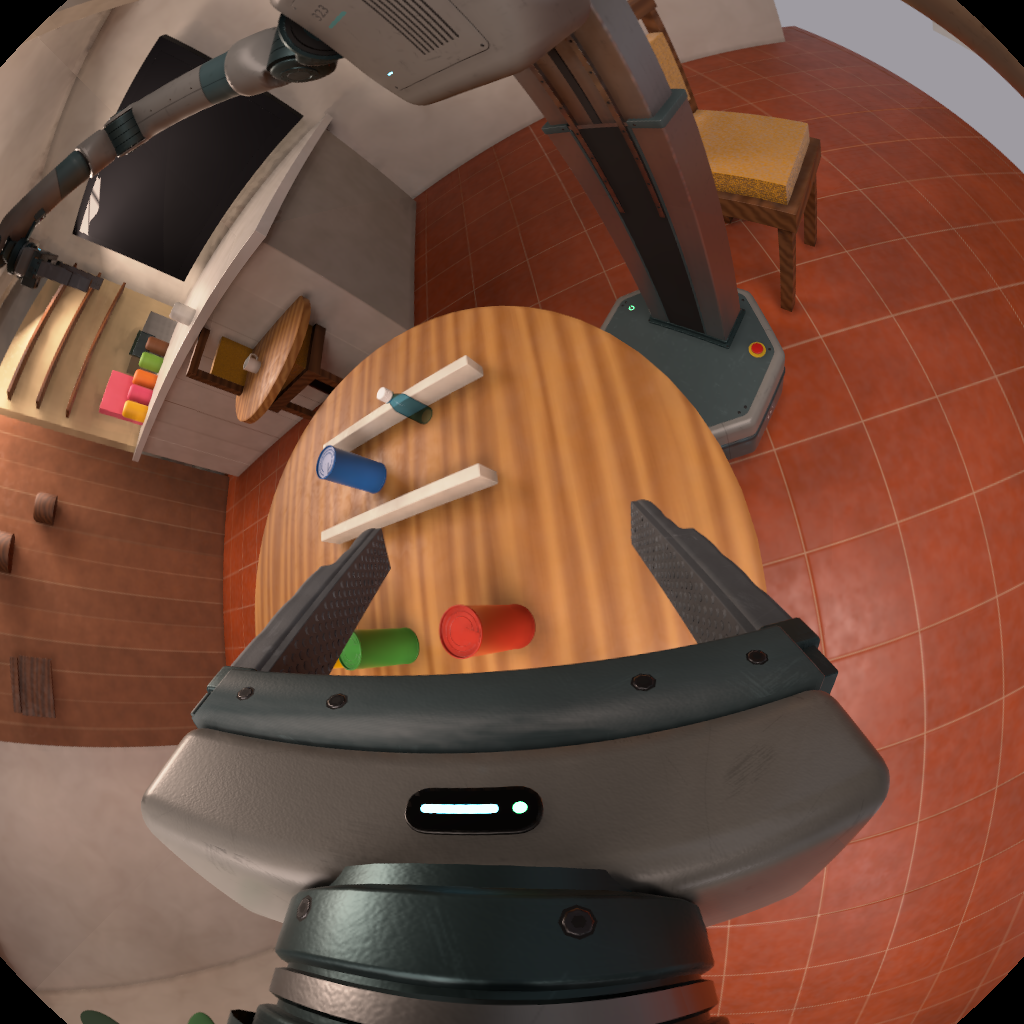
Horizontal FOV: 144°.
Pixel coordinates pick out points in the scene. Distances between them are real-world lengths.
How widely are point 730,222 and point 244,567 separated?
12.446 ft

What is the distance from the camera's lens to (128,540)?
2.34 meters

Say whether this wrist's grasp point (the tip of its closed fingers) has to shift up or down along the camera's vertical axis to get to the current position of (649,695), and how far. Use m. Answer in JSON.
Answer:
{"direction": "down", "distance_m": 0.019}

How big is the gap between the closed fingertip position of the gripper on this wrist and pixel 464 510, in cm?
41.8

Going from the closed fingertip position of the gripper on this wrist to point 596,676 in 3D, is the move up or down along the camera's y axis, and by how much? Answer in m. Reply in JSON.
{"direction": "down", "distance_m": 0.018}

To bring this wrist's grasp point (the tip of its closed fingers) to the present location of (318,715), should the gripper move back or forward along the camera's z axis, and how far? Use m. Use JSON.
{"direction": "back", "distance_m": 0.143}

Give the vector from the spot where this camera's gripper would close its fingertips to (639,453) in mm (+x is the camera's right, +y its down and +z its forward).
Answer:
(161, -85, 280)

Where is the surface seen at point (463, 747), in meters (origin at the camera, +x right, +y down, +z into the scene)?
(-0.008, 0.038, 0.058)

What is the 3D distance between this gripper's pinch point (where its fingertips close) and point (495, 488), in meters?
0.39

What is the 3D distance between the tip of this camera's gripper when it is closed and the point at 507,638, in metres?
0.29

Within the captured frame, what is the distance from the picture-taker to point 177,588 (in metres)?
2.65

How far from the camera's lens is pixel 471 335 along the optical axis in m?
0.69

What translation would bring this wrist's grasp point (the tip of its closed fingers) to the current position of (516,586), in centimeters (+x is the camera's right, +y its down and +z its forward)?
(0.9, 8.8, 34.0)

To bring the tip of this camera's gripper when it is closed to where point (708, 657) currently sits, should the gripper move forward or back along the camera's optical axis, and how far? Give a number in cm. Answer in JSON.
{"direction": "back", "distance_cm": 13.8}

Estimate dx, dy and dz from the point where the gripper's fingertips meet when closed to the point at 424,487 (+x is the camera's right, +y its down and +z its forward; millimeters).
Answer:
(-131, -50, 404)

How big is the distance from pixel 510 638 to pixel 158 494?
12.582 ft

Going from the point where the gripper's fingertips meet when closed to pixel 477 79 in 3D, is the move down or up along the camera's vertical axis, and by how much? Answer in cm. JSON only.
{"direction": "up", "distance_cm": 48.3}

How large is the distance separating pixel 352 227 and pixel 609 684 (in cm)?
253.7

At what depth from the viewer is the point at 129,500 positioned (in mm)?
2404

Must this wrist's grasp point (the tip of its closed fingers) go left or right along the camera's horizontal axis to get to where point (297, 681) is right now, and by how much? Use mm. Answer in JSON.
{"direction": "left", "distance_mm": 44}
